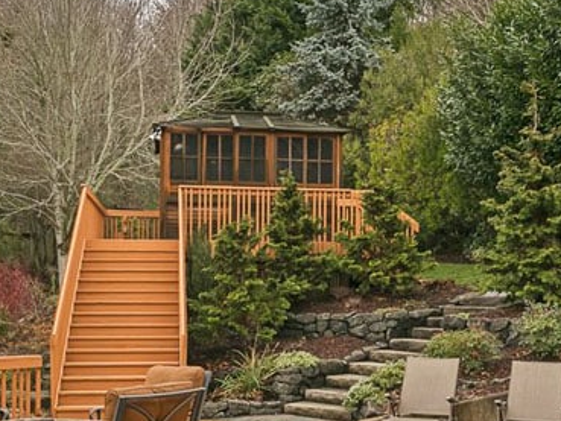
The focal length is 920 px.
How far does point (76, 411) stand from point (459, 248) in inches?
381

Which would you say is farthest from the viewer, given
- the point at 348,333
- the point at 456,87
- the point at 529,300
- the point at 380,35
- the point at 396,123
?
the point at 380,35

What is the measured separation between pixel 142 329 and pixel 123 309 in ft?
2.07

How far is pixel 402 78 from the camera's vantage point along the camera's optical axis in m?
20.6

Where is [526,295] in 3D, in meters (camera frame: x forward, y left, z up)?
(11.16, -2.98, -1.03)

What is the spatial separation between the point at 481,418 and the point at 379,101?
1300 cm

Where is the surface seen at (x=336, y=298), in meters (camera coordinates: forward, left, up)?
(14.05, -0.86, -1.33)

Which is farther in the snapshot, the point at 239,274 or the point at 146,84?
the point at 146,84

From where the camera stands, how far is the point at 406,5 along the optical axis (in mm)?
25339

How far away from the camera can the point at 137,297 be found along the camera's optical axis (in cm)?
1373

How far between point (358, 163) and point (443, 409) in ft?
40.8

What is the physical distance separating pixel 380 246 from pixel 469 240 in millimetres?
4623

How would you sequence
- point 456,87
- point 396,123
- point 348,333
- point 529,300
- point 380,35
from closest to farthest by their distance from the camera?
1. point 529,300
2. point 348,333
3. point 456,87
4. point 396,123
5. point 380,35

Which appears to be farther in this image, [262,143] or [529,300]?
[262,143]

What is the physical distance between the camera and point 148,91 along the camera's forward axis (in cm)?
2011

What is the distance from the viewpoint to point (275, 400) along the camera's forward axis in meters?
11.9

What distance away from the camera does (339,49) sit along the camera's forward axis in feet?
74.7

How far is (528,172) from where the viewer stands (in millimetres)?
11135

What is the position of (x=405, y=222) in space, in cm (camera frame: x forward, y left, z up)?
(1509, -205, -19)

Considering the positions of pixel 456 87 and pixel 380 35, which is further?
pixel 380 35

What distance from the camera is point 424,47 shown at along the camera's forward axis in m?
20.7

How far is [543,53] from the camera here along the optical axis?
579 inches

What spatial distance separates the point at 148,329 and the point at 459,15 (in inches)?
375
